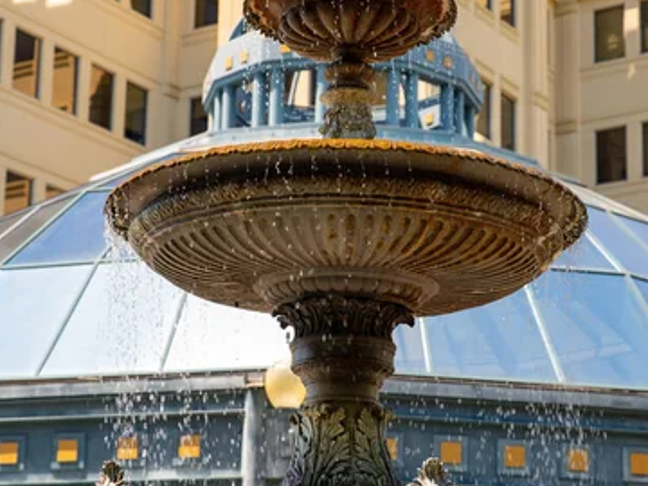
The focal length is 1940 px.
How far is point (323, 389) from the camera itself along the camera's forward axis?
1080cm

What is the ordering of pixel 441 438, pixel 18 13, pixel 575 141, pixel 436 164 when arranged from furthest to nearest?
1. pixel 575 141
2. pixel 18 13
3. pixel 441 438
4. pixel 436 164

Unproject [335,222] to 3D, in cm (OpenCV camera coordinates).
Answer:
(6, -11, 1022)

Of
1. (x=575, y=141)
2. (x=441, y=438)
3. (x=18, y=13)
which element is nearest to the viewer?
(x=441, y=438)

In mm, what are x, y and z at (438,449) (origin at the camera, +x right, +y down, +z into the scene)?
(1097, 1979, 18643)

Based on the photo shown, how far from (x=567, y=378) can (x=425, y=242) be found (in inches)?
366

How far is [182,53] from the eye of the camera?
42805 millimetres

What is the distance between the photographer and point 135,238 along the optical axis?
11136 millimetres

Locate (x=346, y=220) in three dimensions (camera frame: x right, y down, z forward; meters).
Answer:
(0.12, -0.12, 10.22)

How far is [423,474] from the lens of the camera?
9.24 m

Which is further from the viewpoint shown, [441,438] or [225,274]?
[441,438]

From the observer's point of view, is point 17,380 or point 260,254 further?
point 17,380

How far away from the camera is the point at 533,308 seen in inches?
829

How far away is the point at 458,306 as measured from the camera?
11.9m

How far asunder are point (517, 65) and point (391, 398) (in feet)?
82.4

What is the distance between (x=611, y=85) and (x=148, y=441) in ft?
93.5

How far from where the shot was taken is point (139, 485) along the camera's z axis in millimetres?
18779

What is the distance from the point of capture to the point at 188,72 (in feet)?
139

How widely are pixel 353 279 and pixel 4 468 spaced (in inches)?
360

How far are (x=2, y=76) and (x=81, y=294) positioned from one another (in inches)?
682

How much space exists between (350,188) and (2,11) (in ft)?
94.1

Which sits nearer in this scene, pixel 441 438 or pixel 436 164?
pixel 436 164

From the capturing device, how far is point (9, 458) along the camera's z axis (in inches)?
748
